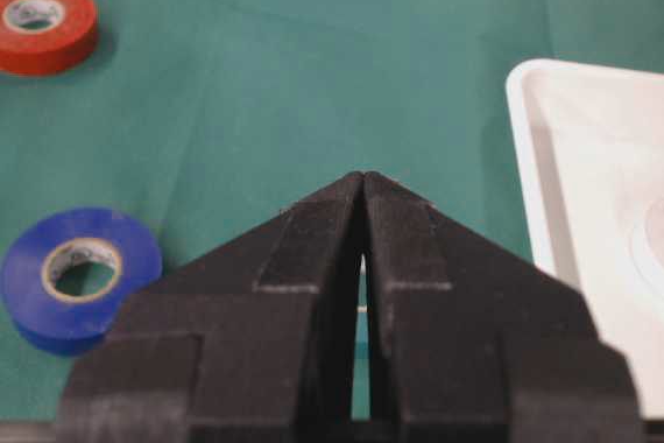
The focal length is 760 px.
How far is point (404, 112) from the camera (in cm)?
48.7
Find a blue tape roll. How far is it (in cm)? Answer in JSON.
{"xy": [61, 323], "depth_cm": 34.1}
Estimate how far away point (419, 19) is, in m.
0.553
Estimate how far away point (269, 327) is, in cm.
8.2
